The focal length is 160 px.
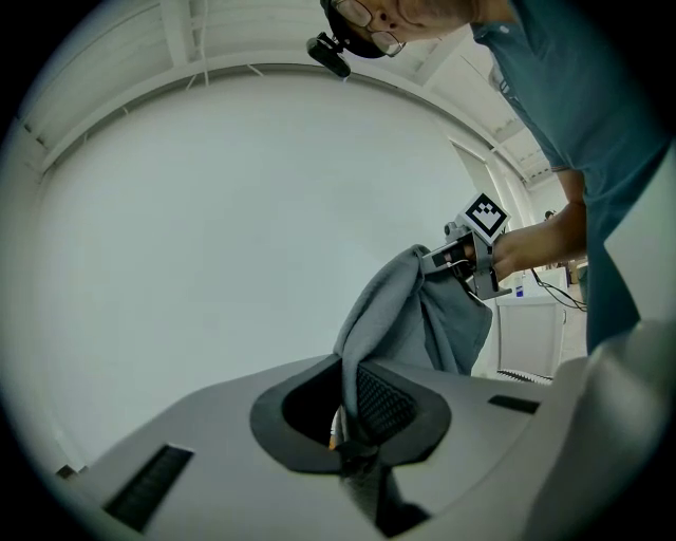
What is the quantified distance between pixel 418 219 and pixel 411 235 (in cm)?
11.4

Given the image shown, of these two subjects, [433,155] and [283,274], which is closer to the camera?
[283,274]

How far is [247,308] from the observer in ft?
1.562

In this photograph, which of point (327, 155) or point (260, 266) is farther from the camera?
point (327, 155)

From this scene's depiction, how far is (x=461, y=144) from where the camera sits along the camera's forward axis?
3.486 ft

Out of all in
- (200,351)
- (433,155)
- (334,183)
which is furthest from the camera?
(433,155)

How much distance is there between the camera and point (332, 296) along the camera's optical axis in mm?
568

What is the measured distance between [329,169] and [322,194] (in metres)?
0.142

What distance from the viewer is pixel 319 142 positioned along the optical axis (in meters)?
0.636

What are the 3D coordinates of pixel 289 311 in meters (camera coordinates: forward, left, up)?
(0.518, 0.167, -0.132)

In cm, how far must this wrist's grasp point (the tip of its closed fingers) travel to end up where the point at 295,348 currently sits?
47.4

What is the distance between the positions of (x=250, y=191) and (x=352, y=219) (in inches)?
16.13

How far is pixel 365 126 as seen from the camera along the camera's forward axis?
2.447 ft

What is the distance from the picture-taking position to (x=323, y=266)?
569mm

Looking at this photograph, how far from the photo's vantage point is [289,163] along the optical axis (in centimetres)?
58.0

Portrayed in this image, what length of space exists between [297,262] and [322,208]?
235 millimetres

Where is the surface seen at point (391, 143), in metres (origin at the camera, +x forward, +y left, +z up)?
(0.773, -0.308, 0.770)

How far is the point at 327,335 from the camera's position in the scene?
54.6 cm

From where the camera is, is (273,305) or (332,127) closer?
(273,305)

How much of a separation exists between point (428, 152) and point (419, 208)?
55.4 centimetres

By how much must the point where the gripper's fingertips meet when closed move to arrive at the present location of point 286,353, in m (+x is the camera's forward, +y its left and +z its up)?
(0.385, 0.187, -0.223)

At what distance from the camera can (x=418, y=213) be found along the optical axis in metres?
0.733

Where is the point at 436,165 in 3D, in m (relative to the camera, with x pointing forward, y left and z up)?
(0.866, -0.660, 0.728)

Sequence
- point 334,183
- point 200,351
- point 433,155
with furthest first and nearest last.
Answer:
point 433,155, point 334,183, point 200,351

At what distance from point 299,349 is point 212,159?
0.843 metres

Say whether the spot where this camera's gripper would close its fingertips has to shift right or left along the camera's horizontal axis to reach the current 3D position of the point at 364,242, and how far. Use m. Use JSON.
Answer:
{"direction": "right", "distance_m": 0.094}

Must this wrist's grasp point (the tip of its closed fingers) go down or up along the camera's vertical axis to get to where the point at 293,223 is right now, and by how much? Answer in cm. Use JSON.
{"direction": "up", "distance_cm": 23.1}
